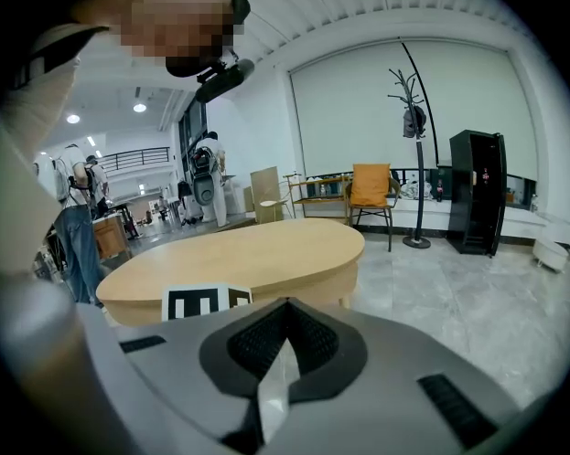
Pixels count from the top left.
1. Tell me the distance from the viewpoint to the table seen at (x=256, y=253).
1.2ft
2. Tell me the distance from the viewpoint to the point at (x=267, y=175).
6.9ft
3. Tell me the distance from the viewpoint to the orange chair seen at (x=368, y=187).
4.0ft
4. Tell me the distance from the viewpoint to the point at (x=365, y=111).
4.0ft
